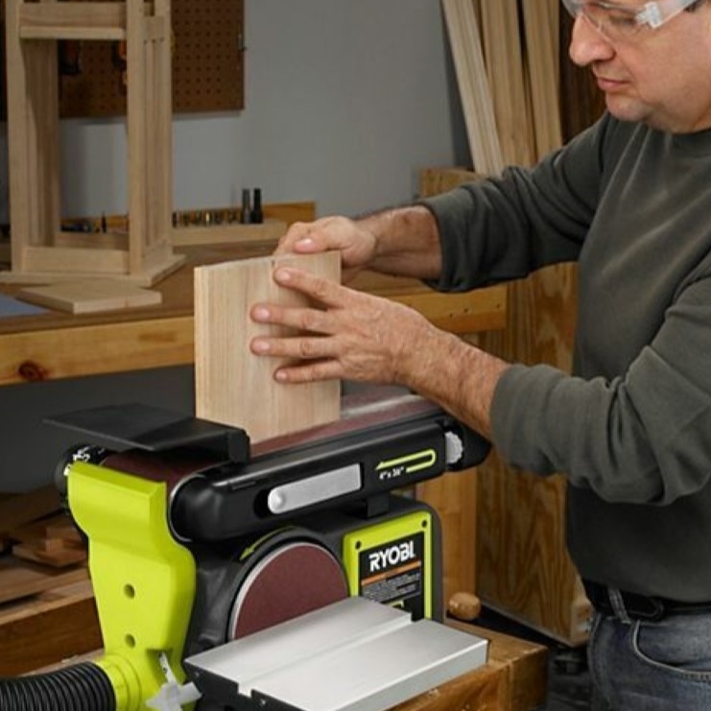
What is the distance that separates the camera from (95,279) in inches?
131

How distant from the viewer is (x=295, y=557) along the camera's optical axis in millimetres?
1597

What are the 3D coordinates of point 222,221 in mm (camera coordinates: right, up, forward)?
(-306, 309, 4029)

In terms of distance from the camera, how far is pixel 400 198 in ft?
14.5

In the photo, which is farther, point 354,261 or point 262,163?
point 262,163

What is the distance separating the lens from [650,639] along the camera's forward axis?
1.92m

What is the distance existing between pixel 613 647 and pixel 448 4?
265 cm

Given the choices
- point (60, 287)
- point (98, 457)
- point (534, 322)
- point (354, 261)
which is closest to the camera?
point (98, 457)

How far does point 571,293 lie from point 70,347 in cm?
130

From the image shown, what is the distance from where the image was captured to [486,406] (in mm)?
1733

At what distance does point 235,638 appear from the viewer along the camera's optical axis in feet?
5.09

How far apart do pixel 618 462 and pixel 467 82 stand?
273cm

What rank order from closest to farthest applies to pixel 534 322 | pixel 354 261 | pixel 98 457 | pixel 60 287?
1. pixel 98 457
2. pixel 354 261
3. pixel 60 287
4. pixel 534 322

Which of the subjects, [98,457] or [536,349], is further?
[536,349]

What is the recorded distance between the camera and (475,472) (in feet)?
13.0

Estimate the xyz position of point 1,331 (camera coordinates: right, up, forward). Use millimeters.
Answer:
(-600, 41, 2991)

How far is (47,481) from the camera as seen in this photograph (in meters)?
3.93

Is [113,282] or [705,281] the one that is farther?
[113,282]

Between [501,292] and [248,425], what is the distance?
2101mm

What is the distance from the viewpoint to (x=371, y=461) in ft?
5.49

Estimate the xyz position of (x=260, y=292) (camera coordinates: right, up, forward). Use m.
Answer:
(-0.09, 0.06, 1.66)

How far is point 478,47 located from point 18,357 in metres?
1.74

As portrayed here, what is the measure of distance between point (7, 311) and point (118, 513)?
64.8 inches
